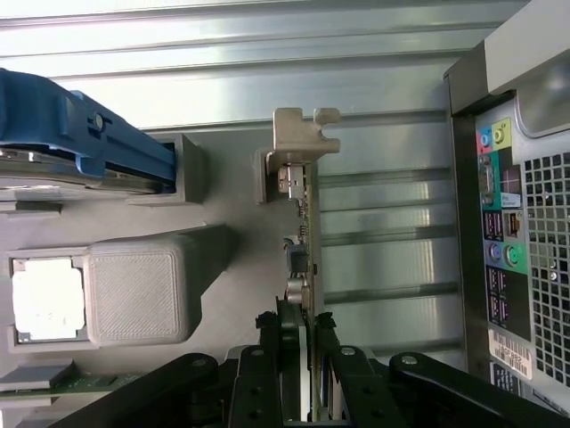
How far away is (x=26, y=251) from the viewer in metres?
0.22

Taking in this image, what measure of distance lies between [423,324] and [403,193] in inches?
3.60

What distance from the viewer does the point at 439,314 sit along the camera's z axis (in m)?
0.24

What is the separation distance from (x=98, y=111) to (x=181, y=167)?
3.27 inches

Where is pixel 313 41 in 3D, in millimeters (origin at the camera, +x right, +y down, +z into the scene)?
(20, -121, 238)

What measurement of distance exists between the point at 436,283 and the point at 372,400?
18.4 cm

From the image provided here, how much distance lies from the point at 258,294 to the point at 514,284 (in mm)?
153

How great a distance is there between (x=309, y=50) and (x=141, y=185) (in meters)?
0.15

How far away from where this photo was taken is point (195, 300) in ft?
0.33

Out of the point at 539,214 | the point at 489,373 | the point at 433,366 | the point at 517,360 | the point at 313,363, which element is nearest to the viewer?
the point at 433,366

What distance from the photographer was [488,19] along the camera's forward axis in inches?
9.37

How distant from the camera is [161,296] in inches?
3.62

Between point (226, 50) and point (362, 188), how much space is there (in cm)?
13.2

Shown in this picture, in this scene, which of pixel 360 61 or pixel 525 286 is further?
pixel 360 61

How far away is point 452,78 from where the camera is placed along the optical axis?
0.22 m

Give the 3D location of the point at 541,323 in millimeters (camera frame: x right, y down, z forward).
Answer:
(133, 54, 180)

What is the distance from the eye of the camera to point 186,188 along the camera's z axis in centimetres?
19.5

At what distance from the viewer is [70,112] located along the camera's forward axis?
3.61 inches

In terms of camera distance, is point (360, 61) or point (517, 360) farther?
point (360, 61)

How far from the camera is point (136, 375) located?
22.7 cm

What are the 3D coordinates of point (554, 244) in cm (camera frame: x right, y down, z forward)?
(13.0, 1.3, 16.7)

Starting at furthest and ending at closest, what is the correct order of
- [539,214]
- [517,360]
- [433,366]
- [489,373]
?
[489,373] → [517,360] → [539,214] → [433,366]

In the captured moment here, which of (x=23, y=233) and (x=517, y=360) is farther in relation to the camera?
(x=23, y=233)
